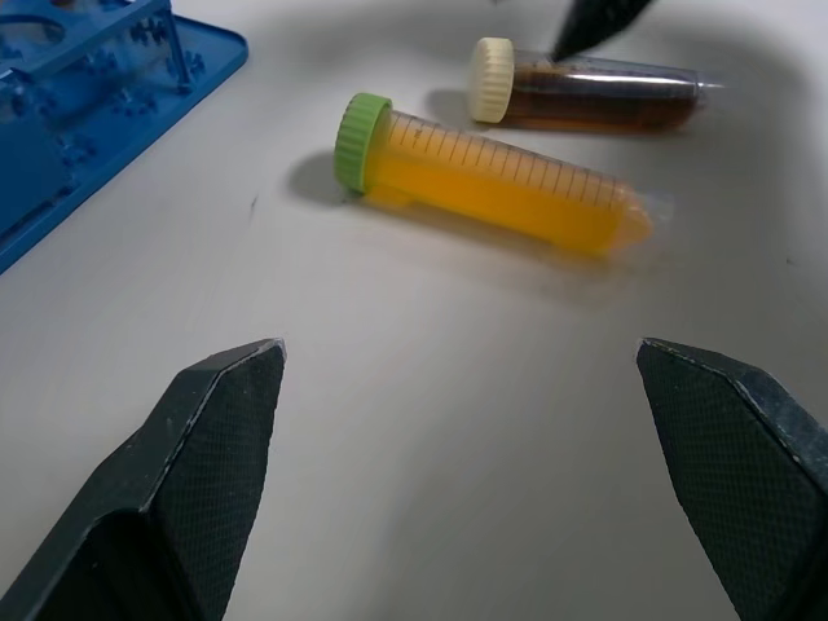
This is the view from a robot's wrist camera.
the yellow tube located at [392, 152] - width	2.8 cm
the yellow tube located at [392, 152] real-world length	10.9 cm
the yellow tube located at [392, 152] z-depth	17.8 cm
